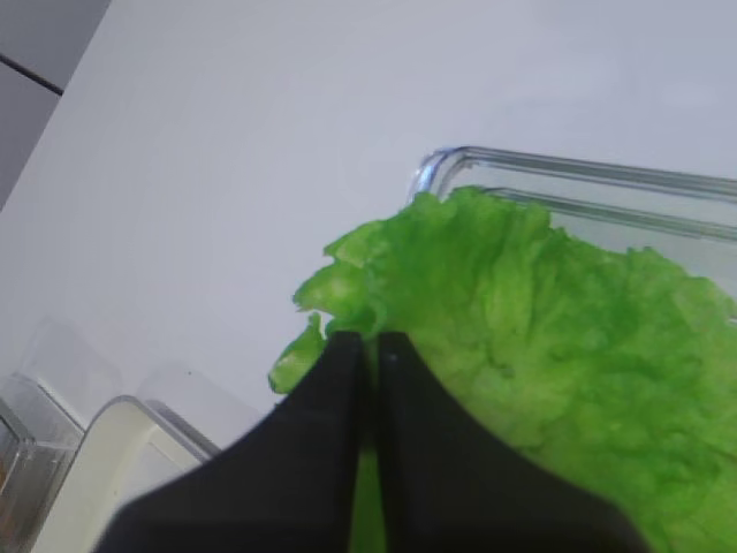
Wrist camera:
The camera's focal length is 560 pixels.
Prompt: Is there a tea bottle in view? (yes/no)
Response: no

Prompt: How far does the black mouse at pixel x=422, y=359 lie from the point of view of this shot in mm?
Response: can't see any black mouse

Prompt: Do you have the lettuce leaf in sight? (yes/no)
Response: yes

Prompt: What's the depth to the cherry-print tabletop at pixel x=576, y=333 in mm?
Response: not in the image

Prompt: In this picture, how far from the camera is the spot at pixel x=416, y=369 in mm?
Response: 99mm

